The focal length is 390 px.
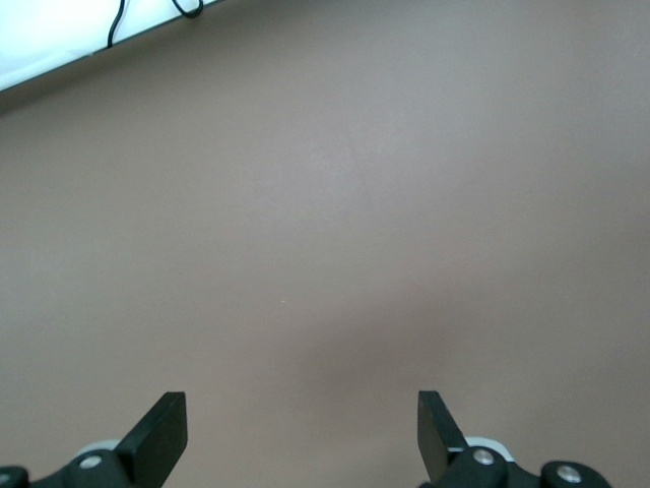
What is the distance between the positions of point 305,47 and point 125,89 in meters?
0.285

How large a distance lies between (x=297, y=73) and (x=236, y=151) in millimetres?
147

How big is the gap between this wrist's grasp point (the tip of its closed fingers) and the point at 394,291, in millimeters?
441

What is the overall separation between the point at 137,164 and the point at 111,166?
0.144 feet

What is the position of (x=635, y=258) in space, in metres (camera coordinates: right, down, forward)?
(0.440, 0.015, 0.559)

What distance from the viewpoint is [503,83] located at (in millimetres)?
557

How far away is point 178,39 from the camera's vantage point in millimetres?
589

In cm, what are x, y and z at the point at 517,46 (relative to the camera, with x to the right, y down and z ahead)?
(26.8, -28.6, 55.1)

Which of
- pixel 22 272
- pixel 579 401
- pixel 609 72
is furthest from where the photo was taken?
pixel 22 272

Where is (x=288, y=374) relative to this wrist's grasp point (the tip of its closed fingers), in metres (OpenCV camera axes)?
(-0.051, 0.135, 0.450)

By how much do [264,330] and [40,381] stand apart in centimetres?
39.5

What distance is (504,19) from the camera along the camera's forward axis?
55.0cm

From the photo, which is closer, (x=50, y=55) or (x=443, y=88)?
(x=443, y=88)

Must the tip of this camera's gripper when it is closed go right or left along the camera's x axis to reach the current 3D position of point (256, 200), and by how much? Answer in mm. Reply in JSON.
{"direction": "left", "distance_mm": 98}

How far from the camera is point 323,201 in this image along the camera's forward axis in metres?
0.590

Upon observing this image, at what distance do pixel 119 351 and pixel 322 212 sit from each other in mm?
400

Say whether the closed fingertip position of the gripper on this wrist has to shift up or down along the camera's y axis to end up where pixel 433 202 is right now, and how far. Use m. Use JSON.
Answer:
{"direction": "up", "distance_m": 0.129}

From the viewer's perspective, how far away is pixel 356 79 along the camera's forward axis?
57.3cm

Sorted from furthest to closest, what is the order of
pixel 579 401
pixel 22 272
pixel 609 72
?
pixel 22 272 > pixel 579 401 > pixel 609 72

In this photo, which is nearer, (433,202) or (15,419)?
(433,202)

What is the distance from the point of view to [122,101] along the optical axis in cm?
60.4

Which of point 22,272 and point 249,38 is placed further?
point 22,272

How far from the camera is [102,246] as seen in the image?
2.047ft

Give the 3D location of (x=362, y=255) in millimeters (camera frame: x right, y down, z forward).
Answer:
(51, 11, 591)

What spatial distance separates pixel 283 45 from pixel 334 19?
0.082 metres

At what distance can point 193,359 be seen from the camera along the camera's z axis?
2.052ft

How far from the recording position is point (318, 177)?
58.8cm
